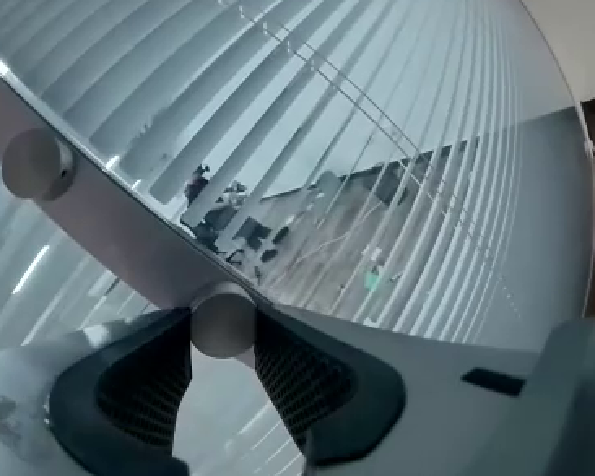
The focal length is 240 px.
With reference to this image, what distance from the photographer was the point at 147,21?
100 millimetres

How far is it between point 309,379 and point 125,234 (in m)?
0.090

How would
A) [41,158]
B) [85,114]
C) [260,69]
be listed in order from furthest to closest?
[260,69], [85,114], [41,158]

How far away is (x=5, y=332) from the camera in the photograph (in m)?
0.081

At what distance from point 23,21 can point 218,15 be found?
14.7 cm

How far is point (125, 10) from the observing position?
9.1 centimetres

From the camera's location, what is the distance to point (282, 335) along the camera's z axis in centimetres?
9.0

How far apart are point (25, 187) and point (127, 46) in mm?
111

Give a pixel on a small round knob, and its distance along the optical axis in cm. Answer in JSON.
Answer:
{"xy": [221, 320], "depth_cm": 10.1}

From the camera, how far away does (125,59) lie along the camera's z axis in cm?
9.8

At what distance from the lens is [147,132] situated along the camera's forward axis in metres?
0.110

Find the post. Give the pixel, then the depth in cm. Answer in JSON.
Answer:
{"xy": [82, 199], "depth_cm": 7.8}

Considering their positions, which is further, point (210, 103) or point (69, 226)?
point (210, 103)

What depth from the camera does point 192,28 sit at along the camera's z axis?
0.378 feet

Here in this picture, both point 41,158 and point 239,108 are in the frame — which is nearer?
point 41,158

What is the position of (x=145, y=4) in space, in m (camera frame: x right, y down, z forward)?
(-0.092, -0.159, 0.097)

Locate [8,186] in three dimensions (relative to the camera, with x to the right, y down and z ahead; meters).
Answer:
(-0.113, -0.016, 0.053)

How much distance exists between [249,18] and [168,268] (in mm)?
179

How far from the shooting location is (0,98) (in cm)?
5.0
